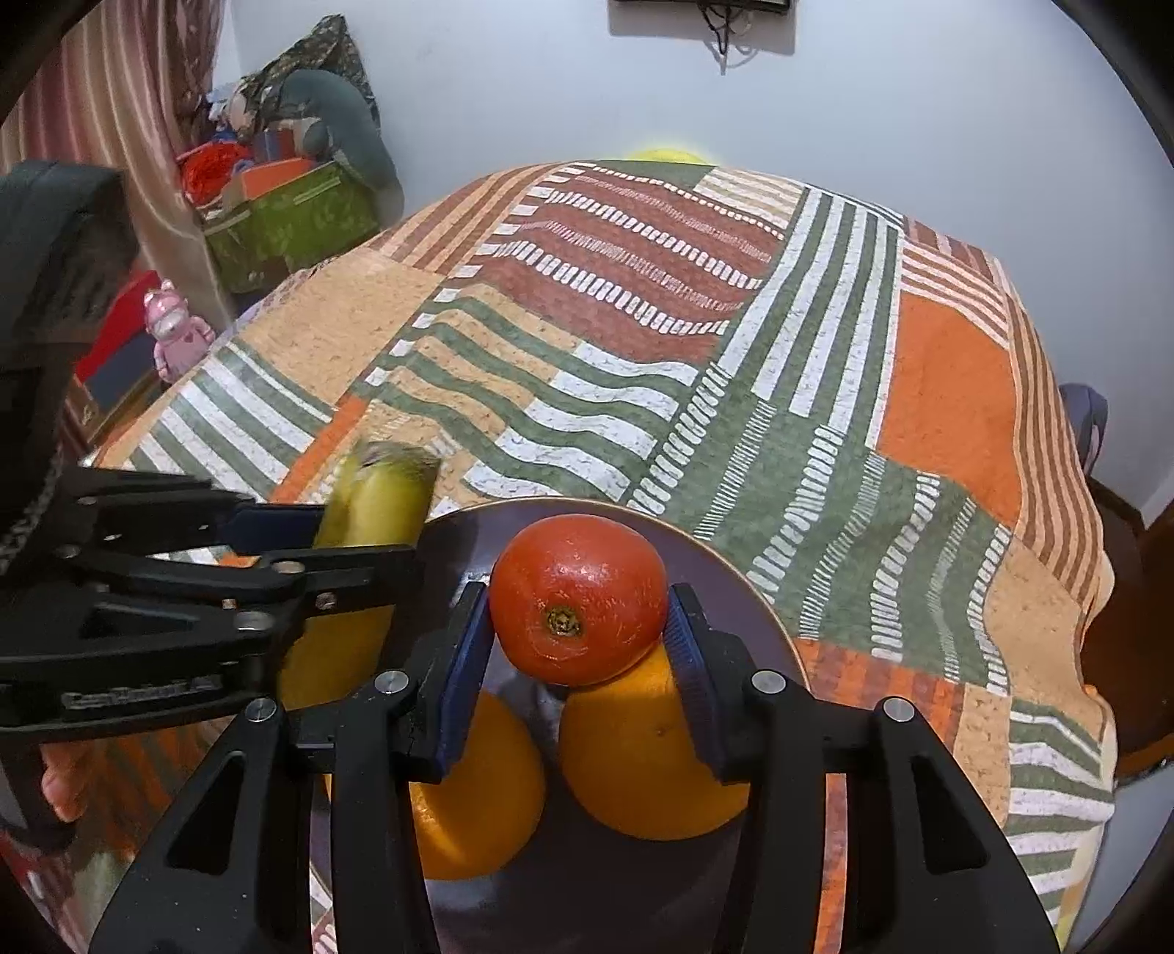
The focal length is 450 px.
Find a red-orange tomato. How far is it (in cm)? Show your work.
Position in the image: (577, 588)
Edges: (489, 600), (667, 600)
Size in the image = 667 - 489 = 178 px
Physical size: about 4.2 cm
Depth = focal length * physical size / size in the image = 450 * 4.2 / 178 = 10.6 cm
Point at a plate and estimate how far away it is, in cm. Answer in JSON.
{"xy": [601, 875], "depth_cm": 10.7}
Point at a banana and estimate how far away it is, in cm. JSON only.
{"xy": [385, 485], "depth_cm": 13.6}
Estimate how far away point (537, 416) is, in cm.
23.4
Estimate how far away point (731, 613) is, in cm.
14.8
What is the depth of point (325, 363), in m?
0.26
